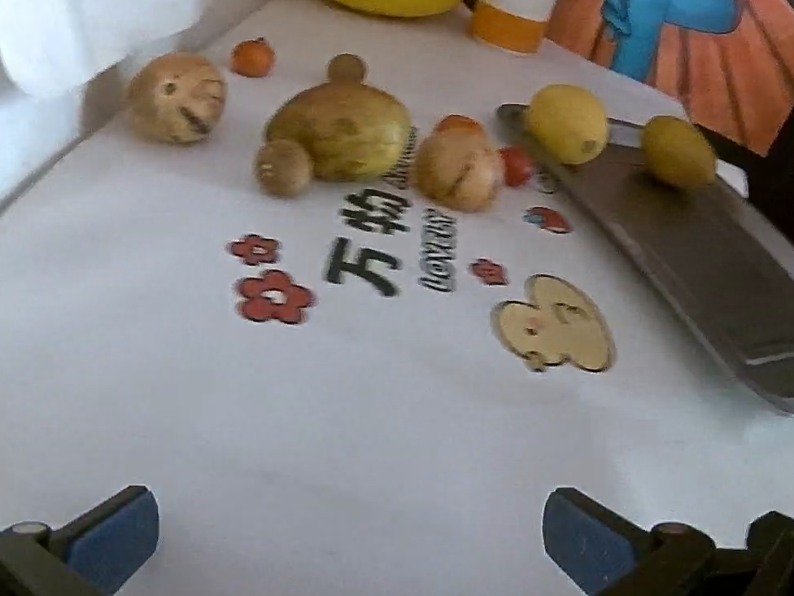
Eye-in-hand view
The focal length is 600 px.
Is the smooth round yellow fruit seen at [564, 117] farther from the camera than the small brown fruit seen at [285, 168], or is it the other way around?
the smooth round yellow fruit
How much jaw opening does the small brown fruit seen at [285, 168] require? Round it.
3 cm
